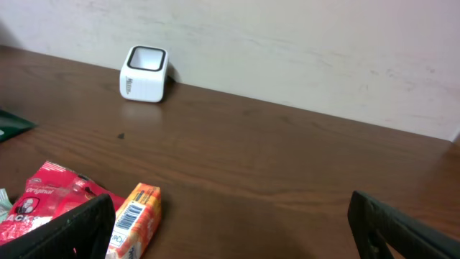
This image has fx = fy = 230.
Query: If the arm must approach the small orange-edged packet located at (139, 211) from the side without crossing over the package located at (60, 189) in the image, should it come from the right or left?
Result: right
Query: Using pixel coordinates with the origin at the top-left corner, does the package have a larger x value than the small orange-edged packet located at (139, 211)?
Result: no
Query: Moving sideways at a steady speed, the green pack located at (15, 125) would exit the picture slowest by heading which way, left or right?
Result: right
Query: If the gripper must move toward the green pack, should it shift left or right in the camera image?
Result: left
Query: Moving the green pack and the package only sideways so that one eclipses the other as seen from the camera, which gets eclipsed, the green pack or the package?
Result: the green pack
Query: Suppose the package and the green pack traded spots. Would the package then be nearer the camera than the green pack?
Result: no
